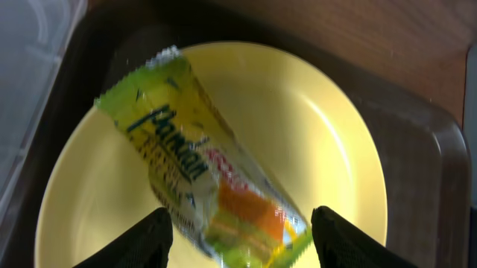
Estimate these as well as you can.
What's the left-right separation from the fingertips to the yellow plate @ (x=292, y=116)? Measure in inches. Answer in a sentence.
In the left-right direction, the yellow plate @ (x=292, y=116) is displaced from the claw by 1.3in to the right.
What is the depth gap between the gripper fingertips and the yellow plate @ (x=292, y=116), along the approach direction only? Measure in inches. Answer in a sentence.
Only counting the approach direction, the yellow plate @ (x=292, y=116) is forward of the fingertip plane by 2.9in.
